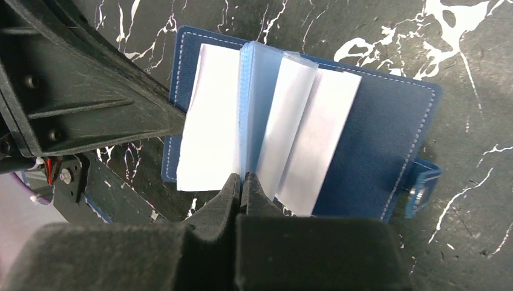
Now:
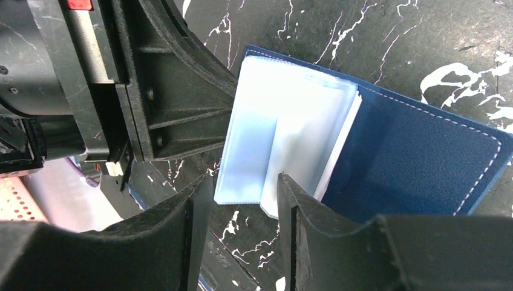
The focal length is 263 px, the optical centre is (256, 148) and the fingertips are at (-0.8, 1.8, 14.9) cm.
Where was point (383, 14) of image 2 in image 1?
[300, 4]
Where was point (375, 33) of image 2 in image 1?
[295, 19]
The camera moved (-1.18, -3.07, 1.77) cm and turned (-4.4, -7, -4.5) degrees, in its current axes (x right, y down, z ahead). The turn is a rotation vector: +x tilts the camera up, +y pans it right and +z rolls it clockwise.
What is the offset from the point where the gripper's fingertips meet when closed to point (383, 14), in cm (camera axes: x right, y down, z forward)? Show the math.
Match in image 1: (300, 4)
Lens distortion: small
Corrected for the turn = (300, 4) rotated by (4.4, 7, 4.5) degrees = (350, -23)
Disparity in y = -23 - 14 = -37 px
Pixels from centre = -23 - 148 = -171 px
Depth = (focal length * move down - pixels from centre * move ahead) / disparity = (263 * (-3.07) - (-171) * 1.77) / (-37) = (-807.41 - (-302.67)) / (-37) = -504.74 / (-37) = 13.6 cm
Right of the camera = (x - centre x) * depth / focal length = (383 - 256) * 13.6 / 263 = 6.6 cm
Down from the camera = (y - centre y) * depth / focal length = (14 - 148) * 13.6 / 263 = -6.9 cm
From the fingertips = (right, down, depth) - fingertips = (6.6, -6.9, 13.6) - (-0.8, 1.8, 14.9) = (7.4, -8.7, -1.3) cm
Is that point where the fingertips would close? no
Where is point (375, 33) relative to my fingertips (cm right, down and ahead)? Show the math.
Match in image 1: (295, 19)
Lens distortion: small
Corrected for the turn = (295, 19) rotated by (4.4, 7, 4.5) degrees = (343, -6)
Disparity in y = -6 - 33 = -39 px
Pixels from centre = -6 - 148 = -154 px
Depth = (focal length * move down - pixels from centre * move ahead) / disparity = (263 * (-3.07) - (-154) * 1.77) / (-39) = (-807.41 - (-272.58)) / (-39) = -534.83 / (-39) = 13.7 cm
Right of the camera = (x - centre x) * depth / focal length = (375 - 256) * 13.7 / 263 = 6.2 cm
Down from the camera = (y - centre y) * depth / focal length = (33 - 148) * 13.7 / 263 = -6.0 cm
From the fingertips = (right, down, depth) - fingertips = (6.2, -6.0, 13.7) - (-0.8, 1.8, 14.9) = (7.0, -7.8, -1.2) cm
Is that point where the fingertips would close? no
